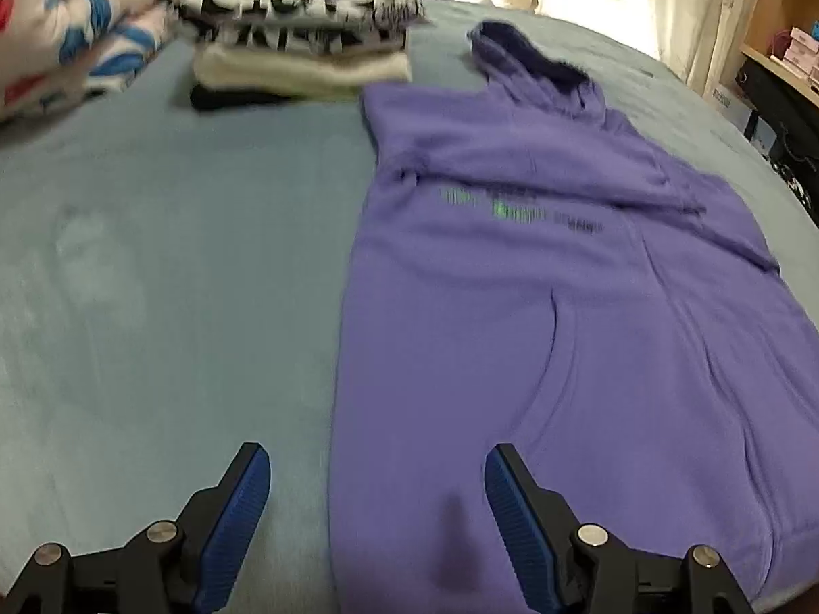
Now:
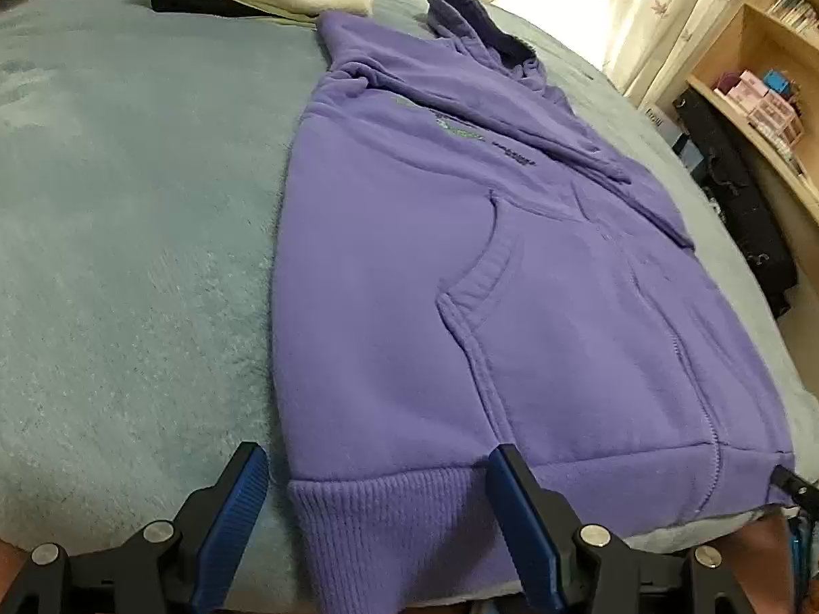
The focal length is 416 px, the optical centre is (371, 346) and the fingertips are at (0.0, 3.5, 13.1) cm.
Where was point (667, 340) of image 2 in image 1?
[733, 435]
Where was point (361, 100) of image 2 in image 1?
[410, 209]
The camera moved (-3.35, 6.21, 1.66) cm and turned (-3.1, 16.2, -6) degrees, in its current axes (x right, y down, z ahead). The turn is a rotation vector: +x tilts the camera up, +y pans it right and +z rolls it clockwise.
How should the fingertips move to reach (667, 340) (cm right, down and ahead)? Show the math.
In image 1: (733, 435)
Lens distortion: too large to triangulate
Depth ~ 20.3 cm
Right of the camera ~ 17.7 cm
Down from the camera ~ -0.4 cm
From the fingertips = (right, down, depth) - fingertips = (17.7, -0.4, 20.3) - (0.0, 3.5, 13.1) = (17.7, -3.9, 7.2) cm
Would the fingertips close on that exact spot? no
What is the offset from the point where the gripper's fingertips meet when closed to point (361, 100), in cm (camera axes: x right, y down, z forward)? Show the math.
In image 1: (410, 209)
Lens distortion: too large to triangulate
Depth ~ 26.4 cm
Right of the camera ~ -0.7 cm
Down from the camera ~ -17.9 cm
From the fingertips = (right, down, depth) - fingertips = (-0.7, -17.9, 26.4) - (0.0, 3.5, 13.1) = (-0.7, -21.4, 13.3) cm
Would the fingertips close on that exact spot? no
